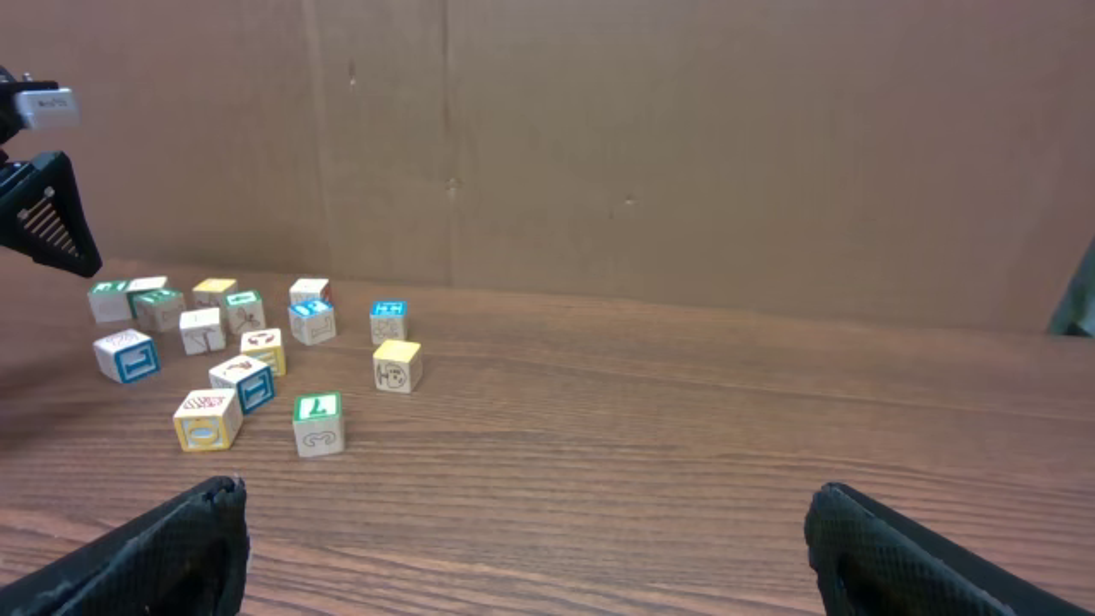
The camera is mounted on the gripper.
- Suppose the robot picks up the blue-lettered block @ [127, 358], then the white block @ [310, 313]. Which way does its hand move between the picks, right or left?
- right
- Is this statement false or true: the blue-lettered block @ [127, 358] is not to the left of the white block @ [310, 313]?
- false
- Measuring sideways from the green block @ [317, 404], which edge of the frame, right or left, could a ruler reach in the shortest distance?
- left
